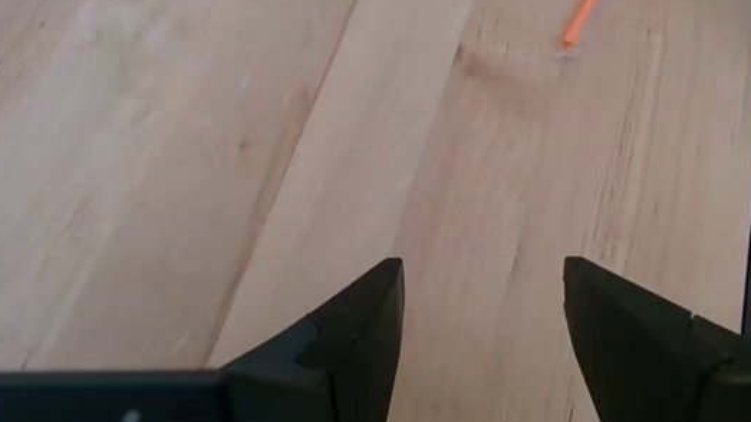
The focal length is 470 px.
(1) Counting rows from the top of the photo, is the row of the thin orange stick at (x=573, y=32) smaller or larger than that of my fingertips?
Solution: The row number is smaller for the thin orange stick at (x=573, y=32).
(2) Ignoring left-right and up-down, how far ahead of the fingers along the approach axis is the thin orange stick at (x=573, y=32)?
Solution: 5.2 inches or so.
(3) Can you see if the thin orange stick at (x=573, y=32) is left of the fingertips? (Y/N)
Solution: N
